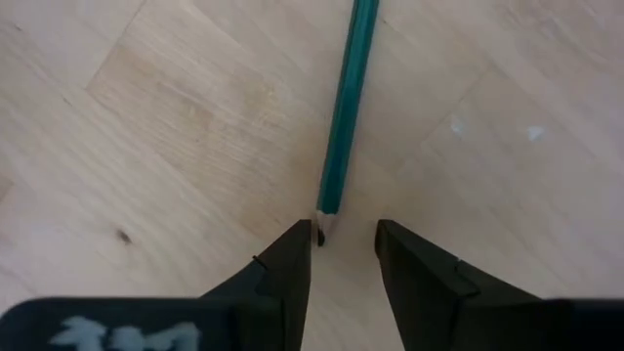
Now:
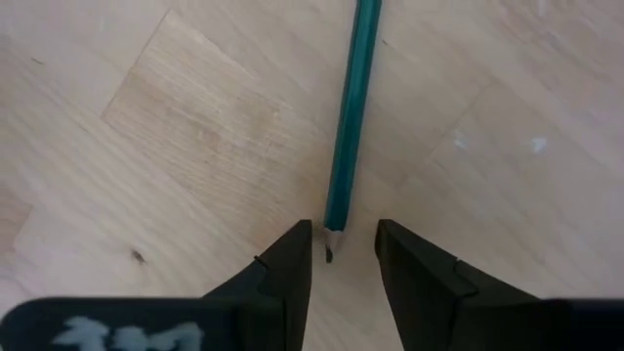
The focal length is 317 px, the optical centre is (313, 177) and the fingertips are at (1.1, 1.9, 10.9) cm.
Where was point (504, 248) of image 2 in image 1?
[497, 238]
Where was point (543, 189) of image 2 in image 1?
[538, 179]
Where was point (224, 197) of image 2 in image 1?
[215, 178]
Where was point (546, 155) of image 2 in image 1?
[542, 145]
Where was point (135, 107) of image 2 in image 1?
[122, 80]
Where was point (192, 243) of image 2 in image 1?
[183, 225]
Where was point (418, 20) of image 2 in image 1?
[420, 1]
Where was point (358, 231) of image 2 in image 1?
[351, 215]
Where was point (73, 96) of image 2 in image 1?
[56, 66]
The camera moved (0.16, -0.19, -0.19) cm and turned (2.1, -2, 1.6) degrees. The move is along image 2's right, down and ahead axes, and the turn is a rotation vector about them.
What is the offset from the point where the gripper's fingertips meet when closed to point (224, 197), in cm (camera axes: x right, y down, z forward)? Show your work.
Same point in image 1: (215, 178)
Lens distortion: small
Corrected for the turn = (215, 178) rotated by (-2.1, 2, -1.6) degrees = (227, 192)
Parallax in y = 192 - 197 = -5 px, too small to triangulate
Depth ~ 10.8 cm
Right of the camera = (x - centre x) * depth / focal length = (224 - 313) * 10.8 / 317 = -3.0 cm
Down from the camera = (y - centre y) * depth / focal length = (197 - 177) * 10.8 / 317 = 0.7 cm
Offset = (right, down, depth) - fingertips = (-3.0, 0.7, 10.8) - (1.1, 1.9, 10.9) = (-4.1, -1.2, -0.1) cm
If I closed now, would that point be between the fingertips? maybe
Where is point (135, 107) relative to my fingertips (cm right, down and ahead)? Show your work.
Same point in image 1: (122, 80)
Lens distortion: small
Corrected for the turn = (122, 80) rotated by (-2.1, 2, -1.6) degrees = (136, 99)
Parallax in y = 99 - 107 = -8 px, too small to triangulate
Depth ~ 10.7 cm
Right of the camera = (x - centre x) * depth / focal length = (135 - 313) * 10.7 / 317 = -6.0 cm
Down from the camera = (y - centre y) * depth / focal length = (107 - 177) * 10.7 / 317 = -2.4 cm
Offset = (right, down, depth) - fingertips = (-6.0, -2.4, 10.7) - (1.1, 1.9, 10.9) = (-7.1, -4.3, -0.2) cm
If I closed now, would that point be between the fingertips? no
